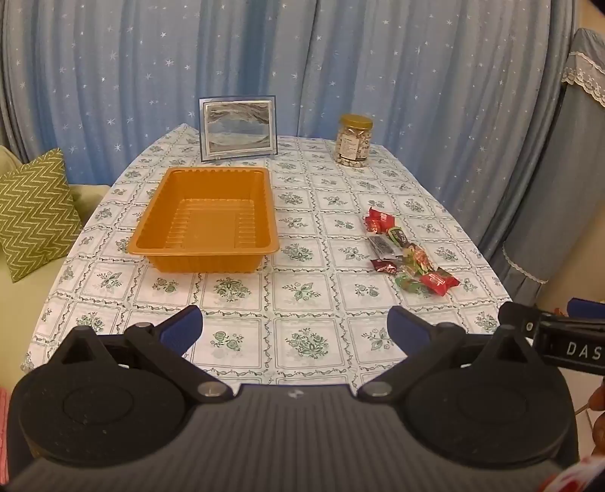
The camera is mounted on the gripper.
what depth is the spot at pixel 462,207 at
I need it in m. 1.323
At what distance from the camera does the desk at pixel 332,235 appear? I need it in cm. 51.7
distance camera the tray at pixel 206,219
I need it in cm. 51.3
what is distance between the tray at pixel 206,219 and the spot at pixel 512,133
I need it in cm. 138.6
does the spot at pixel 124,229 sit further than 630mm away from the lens no
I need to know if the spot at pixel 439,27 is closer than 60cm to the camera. no
